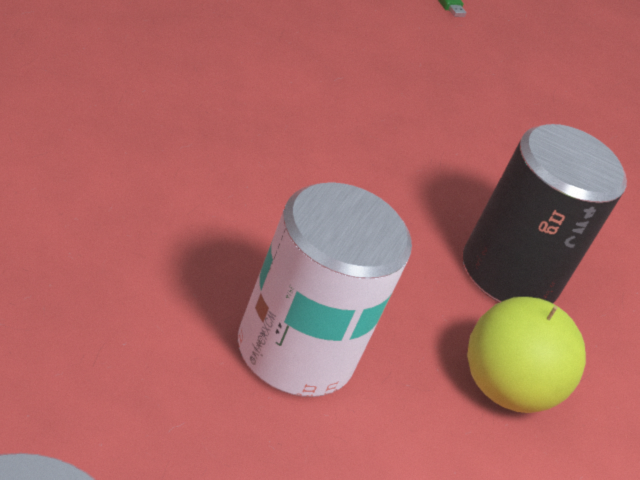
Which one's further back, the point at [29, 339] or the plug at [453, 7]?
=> The plug at [453, 7].
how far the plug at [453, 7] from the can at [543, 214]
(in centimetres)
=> 37.6 cm.
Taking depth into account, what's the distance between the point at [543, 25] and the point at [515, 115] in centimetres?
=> 16.7 cm.
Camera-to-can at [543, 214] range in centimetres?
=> 76.3 cm.
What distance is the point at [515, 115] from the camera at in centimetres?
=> 99.8 cm.
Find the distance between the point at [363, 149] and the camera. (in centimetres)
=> 90.1 cm.
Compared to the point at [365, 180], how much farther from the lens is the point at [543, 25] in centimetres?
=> 25.1 cm.
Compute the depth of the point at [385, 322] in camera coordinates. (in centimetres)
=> 77.3 cm.
